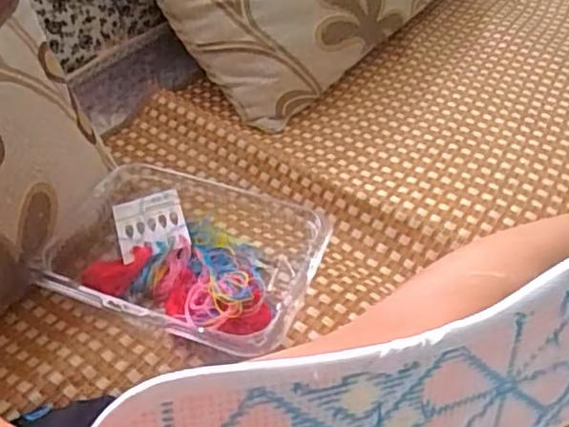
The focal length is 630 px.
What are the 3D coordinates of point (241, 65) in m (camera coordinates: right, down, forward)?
(-0.054, -0.183, 0.749)

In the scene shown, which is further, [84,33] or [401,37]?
[401,37]

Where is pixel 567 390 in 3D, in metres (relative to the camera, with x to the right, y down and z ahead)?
(0.101, 0.062, 0.238)

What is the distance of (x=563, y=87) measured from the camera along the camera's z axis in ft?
2.71

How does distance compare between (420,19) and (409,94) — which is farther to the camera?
(420,19)

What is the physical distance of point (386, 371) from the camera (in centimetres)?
18.9

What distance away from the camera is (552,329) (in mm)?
212

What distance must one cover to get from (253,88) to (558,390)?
579 millimetres

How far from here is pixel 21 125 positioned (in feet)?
1.70

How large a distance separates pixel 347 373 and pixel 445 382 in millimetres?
36

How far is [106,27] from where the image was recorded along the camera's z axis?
2.542 ft

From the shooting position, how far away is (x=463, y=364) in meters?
0.20

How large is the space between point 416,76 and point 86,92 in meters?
0.44

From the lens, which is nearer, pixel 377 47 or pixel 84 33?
pixel 84 33

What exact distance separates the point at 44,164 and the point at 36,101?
2.23 inches

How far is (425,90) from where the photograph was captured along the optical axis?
83.1 cm

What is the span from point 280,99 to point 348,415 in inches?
23.71

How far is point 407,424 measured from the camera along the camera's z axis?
20.5cm

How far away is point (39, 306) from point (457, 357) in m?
0.47

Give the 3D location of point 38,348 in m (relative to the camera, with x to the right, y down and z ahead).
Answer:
(-0.208, 0.111, 0.542)

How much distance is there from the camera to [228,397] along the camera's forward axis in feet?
0.58
